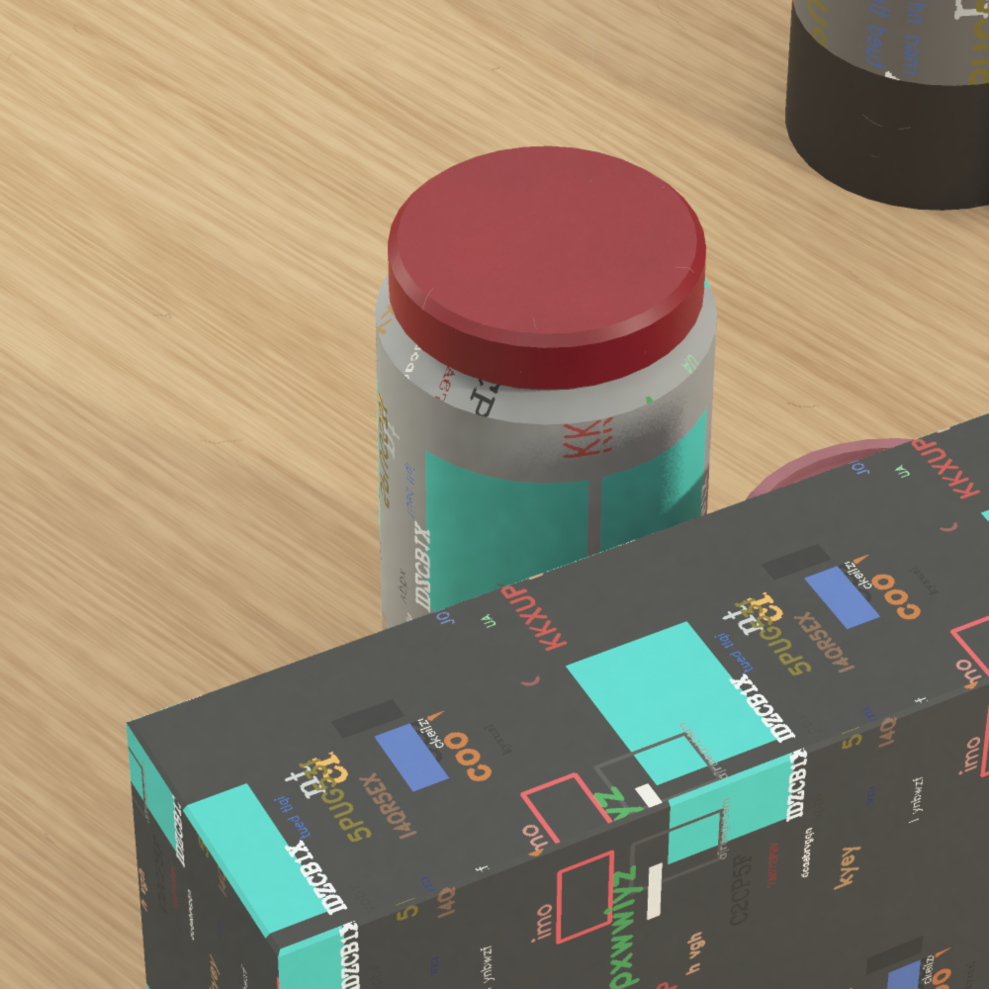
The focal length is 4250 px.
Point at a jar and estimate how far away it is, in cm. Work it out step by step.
Position in the image: (537, 372)
Opposite edges: (377, 390), (713, 383)
Apparent size = √((713 − 377)² + (390 − 383)²) = 336 px
Real size ≈ 7.0 cm
Depth = focal length × real size / apparent size = 4250 × 7.0 / 336 = 88.5 cm
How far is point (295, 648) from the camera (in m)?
0.977
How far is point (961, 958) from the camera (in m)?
0.790
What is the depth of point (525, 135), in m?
1.120
